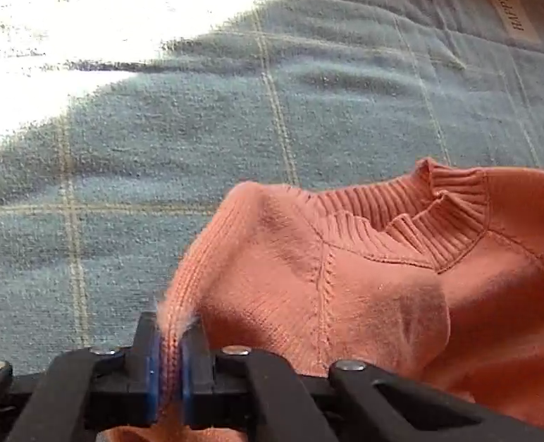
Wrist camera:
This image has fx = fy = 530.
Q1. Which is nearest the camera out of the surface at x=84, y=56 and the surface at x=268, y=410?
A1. surface at x=268, y=410

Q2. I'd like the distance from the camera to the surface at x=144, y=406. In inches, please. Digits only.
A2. 3.8

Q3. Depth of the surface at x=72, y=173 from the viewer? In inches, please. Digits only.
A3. 12.4

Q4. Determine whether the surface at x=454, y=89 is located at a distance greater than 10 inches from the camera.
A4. yes

